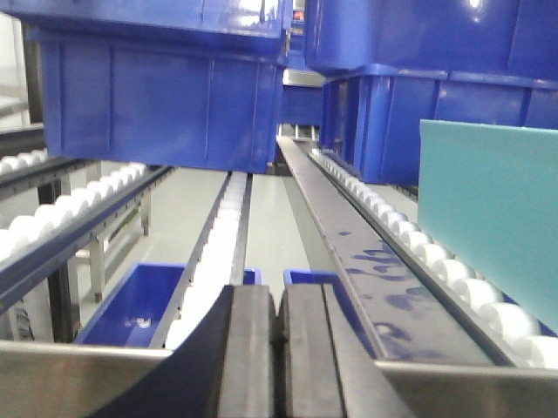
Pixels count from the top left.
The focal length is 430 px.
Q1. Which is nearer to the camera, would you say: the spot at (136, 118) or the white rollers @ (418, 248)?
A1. The white rollers @ (418, 248) is nearer.

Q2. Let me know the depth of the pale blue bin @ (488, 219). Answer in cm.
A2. Looks like 30.0 centimetres.

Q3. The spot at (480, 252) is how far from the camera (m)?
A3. It's 0.309 metres away.

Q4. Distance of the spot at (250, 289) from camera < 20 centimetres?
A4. Yes.

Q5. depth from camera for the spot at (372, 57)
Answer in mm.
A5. Approximately 663 millimetres.

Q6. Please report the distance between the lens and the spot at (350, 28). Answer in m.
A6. About 0.675 metres from the camera.

